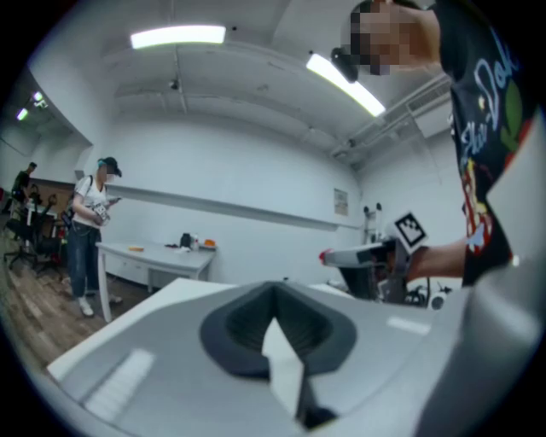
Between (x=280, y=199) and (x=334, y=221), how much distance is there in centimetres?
120.2

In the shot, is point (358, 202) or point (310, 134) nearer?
point (310, 134)

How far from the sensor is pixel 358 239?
103.96 inches

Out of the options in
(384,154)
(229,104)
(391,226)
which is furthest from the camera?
(384,154)

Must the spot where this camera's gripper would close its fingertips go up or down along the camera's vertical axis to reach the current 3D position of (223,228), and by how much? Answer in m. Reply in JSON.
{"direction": "down", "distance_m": 0.099}

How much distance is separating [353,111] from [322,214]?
1.998 m

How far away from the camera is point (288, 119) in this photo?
197.3 centimetres

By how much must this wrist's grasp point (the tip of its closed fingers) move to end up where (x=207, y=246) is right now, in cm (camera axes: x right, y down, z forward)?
(-89.9, 32.3, 147.3)

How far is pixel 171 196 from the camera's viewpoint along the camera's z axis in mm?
1608

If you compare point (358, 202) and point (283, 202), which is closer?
point (283, 202)

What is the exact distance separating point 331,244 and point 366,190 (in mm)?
1573

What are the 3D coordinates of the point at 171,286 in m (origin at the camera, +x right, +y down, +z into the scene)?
(-0.417, 0.278, 0.405)

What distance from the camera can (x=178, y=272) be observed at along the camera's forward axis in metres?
0.775

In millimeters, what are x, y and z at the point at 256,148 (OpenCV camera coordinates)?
(-314, -1187, 2045)

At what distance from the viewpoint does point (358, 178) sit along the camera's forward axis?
2.864m

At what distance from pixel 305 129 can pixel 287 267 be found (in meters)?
2.540

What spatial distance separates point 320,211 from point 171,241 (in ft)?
8.184

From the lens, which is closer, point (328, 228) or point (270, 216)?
point (270, 216)

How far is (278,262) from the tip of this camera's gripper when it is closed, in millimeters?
2028

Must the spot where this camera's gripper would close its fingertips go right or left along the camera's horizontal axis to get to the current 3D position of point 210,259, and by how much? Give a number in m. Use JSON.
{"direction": "left", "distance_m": 0.689}

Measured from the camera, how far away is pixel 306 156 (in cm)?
238.6

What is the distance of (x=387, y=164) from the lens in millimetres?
2118

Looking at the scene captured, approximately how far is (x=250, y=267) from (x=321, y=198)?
175.5cm

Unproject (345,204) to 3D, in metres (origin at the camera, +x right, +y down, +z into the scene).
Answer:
(1.514, -0.293, 2.567)

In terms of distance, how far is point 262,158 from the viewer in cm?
206.0

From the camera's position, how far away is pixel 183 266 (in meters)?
0.774

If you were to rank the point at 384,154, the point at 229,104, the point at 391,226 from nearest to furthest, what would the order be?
the point at 391,226
the point at 229,104
the point at 384,154
